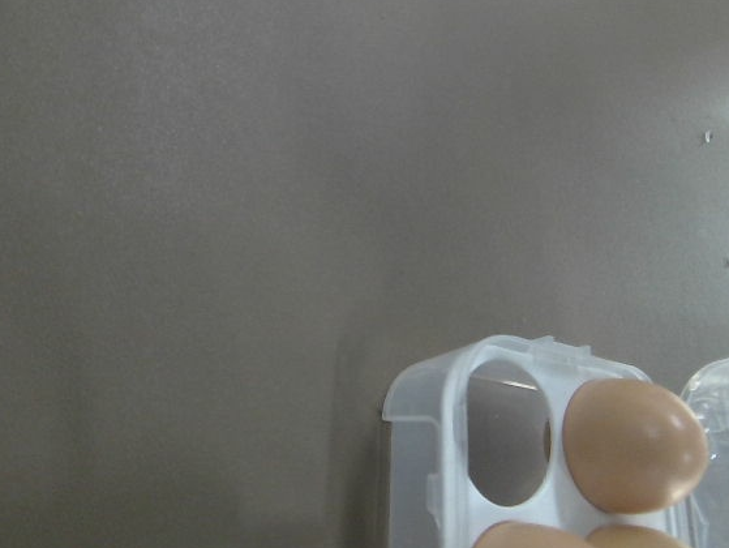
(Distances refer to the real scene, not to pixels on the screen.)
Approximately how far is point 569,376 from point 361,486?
0.077 metres

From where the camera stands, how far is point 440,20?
0.262 metres

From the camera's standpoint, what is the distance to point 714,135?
429 mm

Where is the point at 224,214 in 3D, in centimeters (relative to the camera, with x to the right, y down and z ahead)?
(-4.0, -1.7, 17.6)

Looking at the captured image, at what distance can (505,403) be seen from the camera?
225 millimetres

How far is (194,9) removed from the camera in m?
0.187

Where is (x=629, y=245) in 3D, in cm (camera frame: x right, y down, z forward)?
(13.8, -1.5, 31.7)

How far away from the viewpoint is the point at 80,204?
0.152 m

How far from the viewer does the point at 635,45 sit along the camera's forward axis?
381 millimetres

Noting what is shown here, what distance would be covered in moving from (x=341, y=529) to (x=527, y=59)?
233mm

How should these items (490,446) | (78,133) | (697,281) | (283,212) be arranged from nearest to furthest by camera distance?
1. (78,133)
2. (283,212)
3. (490,446)
4. (697,281)

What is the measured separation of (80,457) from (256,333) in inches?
2.17

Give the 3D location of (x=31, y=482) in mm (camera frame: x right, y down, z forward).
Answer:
(-73, 46, 132)

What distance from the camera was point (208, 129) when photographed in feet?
0.590

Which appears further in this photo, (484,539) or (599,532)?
(599,532)

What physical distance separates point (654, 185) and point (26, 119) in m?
0.321

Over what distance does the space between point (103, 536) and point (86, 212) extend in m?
0.078

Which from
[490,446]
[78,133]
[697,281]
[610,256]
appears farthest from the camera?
[697,281]

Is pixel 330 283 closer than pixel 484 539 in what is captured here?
No

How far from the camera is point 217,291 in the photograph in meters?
0.169

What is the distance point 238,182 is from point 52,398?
0.078 metres

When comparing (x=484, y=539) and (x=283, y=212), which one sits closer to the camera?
(x=484, y=539)

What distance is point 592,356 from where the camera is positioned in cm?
26.1
